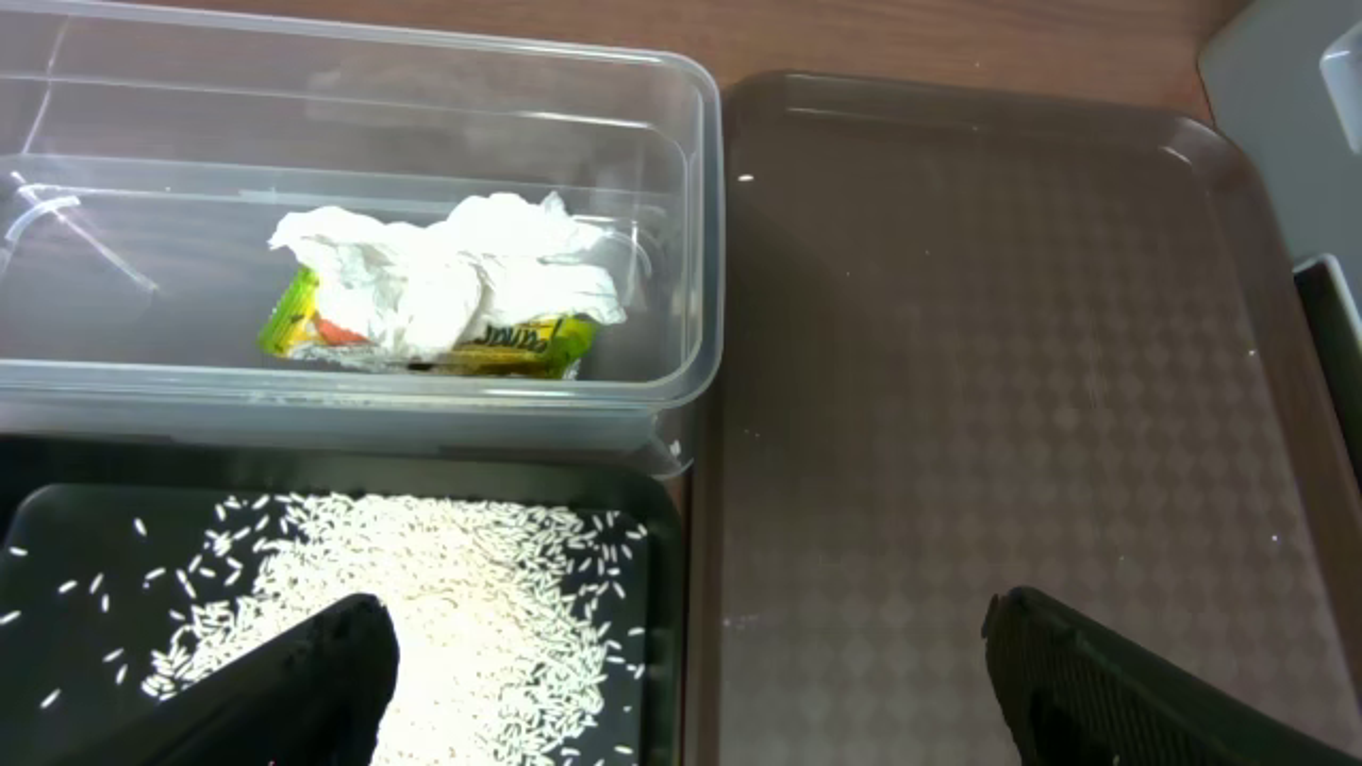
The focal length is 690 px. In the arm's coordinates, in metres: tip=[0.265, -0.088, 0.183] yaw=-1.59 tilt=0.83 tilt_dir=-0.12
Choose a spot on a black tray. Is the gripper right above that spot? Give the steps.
Black tray: pixel (154, 481)
Going straight down, the gripper lands at: (626, 642)
Gap right in the image ≈ -0.189 m
Gap up in the image ≈ 0.056 m
Image right, in the arm's axes = (cos(yaw), sin(yaw)) = (cos(-1.59), sin(-1.59)) = (-0.019, -1.000)
Image up, in the arm's axes = (-sin(yaw), cos(yaw)) = (1.000, -0.019)
Move = gap right × image right + gap up × image up = -0.189 × (-0.019, -1.000) + 0.056 × (1.000, -0.019) = (0.060, 0.188) m
Target = tip + move = (0.265, -0.088) + (0.060, 0.188) = (0.325, 0.100) m
Length of the move = √(0.060² + 0.188²) = 0.197 m
Lined up (within 0.02 m)? 0.197 ≥ 0.02, so no
